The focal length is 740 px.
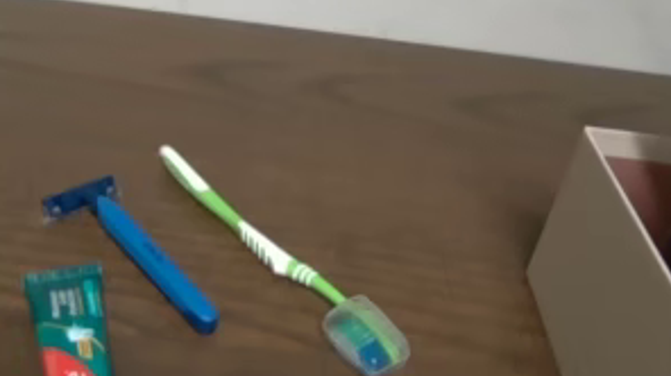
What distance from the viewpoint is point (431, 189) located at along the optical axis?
1.487 ft

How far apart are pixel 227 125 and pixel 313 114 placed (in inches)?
2.48

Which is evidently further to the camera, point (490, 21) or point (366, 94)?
point (490, 21)

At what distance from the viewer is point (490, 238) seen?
42.0 centimetres

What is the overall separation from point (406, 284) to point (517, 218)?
101 mm

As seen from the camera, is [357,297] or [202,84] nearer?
[357,297]

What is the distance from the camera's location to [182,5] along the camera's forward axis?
59.8 centimetres

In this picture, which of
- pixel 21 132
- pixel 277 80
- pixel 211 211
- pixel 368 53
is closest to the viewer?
pixel 211 211

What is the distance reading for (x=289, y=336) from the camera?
335mm

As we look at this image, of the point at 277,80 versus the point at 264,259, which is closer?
the point at 264,259

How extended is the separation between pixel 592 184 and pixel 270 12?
0.348 m

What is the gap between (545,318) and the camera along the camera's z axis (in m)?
0.370

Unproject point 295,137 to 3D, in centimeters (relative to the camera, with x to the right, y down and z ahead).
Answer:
(-2.6, -3.3, 47.3)

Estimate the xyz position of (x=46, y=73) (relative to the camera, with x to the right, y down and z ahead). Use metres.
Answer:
(-0.195, -0.077, 0.484)

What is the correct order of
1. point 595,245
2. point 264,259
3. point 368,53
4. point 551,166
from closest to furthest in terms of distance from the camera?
point 595,245, point 264,259, point 551,166, point 368,53

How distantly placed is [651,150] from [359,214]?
0.155 metres

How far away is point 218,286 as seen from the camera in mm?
352

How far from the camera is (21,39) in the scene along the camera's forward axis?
517mm

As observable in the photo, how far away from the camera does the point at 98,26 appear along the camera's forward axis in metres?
0.559

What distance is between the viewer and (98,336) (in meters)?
0.296

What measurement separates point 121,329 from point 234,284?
0.192ft

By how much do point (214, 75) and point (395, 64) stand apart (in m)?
0.151

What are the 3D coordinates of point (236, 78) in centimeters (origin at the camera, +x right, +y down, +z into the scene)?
(-7.2, -8.0, 52.7)
